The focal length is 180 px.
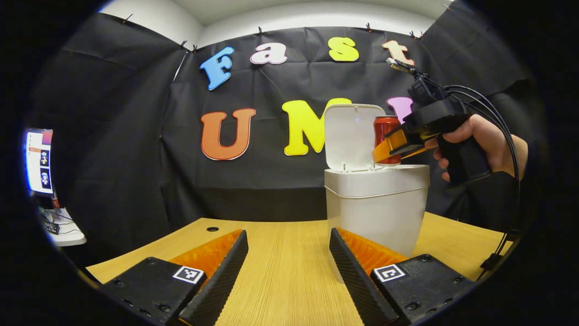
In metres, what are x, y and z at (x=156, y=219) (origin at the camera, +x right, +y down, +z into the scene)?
(-0.667, 0.327, 0.641)

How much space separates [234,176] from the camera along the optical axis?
780mm

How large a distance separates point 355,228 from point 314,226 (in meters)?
0.43

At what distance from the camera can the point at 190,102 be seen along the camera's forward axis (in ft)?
2.62

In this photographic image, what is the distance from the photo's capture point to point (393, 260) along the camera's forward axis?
0.08 m

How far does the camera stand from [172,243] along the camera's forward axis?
1.367 ft

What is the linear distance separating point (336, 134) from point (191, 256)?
40.9cm

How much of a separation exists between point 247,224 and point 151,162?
584 mm

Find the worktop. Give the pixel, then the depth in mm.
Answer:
(288, 286), 278 mm

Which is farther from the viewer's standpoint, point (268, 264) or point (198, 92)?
point (198, 92)

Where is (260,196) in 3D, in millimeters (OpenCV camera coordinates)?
(-129, 170, 764)

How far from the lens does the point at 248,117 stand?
80.2cm

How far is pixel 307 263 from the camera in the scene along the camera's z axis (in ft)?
1.23

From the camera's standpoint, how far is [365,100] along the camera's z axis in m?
0.74

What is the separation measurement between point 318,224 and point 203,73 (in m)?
1.10

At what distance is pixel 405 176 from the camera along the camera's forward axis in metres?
0.23

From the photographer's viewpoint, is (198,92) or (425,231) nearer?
(425,231)

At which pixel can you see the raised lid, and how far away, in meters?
(352, 136), 0.415 meters

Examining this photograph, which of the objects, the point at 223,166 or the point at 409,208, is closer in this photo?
the point at 409,208

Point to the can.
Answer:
(383, 128)
